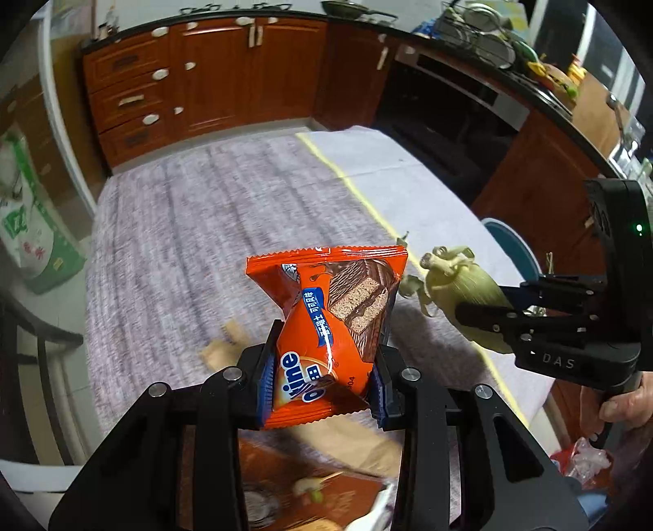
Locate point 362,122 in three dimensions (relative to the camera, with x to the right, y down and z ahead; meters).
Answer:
(0.215, -0.717, 1.101)

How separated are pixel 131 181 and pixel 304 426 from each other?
16.03 inches

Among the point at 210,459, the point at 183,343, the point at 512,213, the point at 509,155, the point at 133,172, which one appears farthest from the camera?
the point at 512,213

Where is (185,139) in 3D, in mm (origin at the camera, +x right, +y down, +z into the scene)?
(-729, -683, 1091)

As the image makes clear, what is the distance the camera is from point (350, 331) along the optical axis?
8.9cm

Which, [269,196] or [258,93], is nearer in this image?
[269,196]

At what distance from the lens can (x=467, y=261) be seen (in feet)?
0.57

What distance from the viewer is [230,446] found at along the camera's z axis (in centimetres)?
4.6

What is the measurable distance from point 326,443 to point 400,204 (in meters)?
0.33

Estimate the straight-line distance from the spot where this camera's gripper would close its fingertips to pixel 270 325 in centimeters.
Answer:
10.5

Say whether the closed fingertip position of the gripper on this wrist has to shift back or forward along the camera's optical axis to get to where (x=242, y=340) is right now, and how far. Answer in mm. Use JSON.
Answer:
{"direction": "forward", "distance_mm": 80}

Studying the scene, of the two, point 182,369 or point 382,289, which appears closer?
point 382,289

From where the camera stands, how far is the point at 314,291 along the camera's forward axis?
0.10 m

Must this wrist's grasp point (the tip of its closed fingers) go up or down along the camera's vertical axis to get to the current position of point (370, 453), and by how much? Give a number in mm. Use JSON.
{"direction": "down", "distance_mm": 122}

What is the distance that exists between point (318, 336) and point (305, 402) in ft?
0.09

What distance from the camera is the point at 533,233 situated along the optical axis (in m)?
0.60

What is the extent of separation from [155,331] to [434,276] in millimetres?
252

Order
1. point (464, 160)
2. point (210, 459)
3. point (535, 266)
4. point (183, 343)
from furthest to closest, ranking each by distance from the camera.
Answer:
point (464, 160) > point (535, 266) > point (183, 343) > point (210, 459)

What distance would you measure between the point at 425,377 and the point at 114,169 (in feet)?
5.01

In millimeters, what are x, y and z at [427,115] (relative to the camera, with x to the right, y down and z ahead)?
(421, -583, 784)

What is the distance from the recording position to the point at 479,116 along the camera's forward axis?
2.001 feet

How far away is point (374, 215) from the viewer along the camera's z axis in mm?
334

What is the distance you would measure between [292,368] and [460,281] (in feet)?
0.48

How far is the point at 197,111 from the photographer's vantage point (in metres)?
1.01

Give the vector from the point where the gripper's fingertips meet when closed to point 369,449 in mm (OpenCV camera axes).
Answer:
(42, 120, 36)

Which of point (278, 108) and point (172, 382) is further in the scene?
point (278, 108)

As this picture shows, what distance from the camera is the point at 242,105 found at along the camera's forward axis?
1125 millimetres
